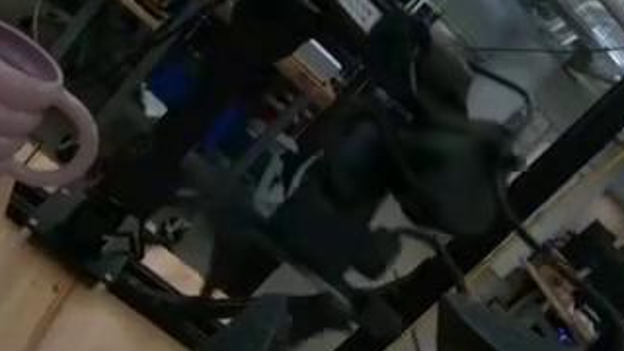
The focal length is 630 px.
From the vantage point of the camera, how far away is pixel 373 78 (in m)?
0.479

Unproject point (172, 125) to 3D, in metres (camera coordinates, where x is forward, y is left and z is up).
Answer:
(0.717, 0.157, 0.055)

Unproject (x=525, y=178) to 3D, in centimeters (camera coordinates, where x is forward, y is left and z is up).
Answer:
(71.8, -24.3, -0.4)

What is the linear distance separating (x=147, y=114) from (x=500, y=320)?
308.3 cm

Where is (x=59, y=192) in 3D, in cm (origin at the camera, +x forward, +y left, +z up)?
(76.3, 30.5, -2.1)

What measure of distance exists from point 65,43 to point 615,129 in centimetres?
318.5

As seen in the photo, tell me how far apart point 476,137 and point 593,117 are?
0.353 meters

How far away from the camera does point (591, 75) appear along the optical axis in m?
5.020

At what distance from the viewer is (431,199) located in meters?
0.411

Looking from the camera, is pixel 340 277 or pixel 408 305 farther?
pixel 408 305

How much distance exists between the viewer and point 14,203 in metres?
0.748

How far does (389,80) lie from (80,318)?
45.0cm

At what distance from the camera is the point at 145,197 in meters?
0.744

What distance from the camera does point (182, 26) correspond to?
2918 millimetres

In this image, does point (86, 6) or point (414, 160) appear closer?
point (414, 160)

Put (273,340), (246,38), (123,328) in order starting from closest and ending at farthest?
(273,340)
(246,38)
(123,328)

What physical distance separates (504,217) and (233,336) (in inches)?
26.43

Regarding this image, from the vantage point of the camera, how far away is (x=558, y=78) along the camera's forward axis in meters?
5.015

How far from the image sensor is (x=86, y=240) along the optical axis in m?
0.748

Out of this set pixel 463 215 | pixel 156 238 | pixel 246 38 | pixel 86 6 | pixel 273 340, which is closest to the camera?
pixel 273 340

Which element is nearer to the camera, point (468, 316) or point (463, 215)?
point (468, 316)

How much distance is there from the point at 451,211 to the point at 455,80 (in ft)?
0.375

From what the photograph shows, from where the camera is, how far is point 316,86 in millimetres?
2638
